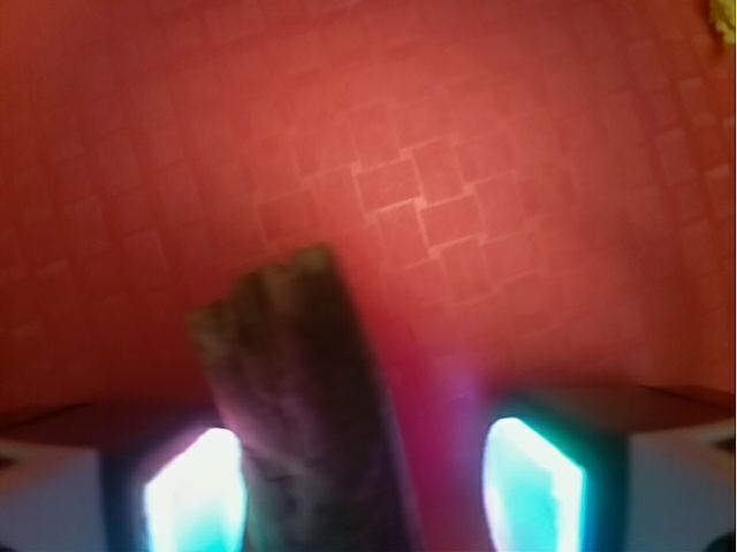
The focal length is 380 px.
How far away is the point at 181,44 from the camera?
0.215 ft

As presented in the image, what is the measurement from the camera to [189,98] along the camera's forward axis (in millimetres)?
66

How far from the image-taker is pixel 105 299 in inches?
2.92

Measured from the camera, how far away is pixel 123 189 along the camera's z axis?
71 mm

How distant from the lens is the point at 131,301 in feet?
0.244

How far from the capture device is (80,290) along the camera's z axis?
0.241 ft

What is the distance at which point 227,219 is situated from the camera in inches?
2.70

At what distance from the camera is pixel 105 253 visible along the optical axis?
2.89 inches

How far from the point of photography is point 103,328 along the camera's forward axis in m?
0.074
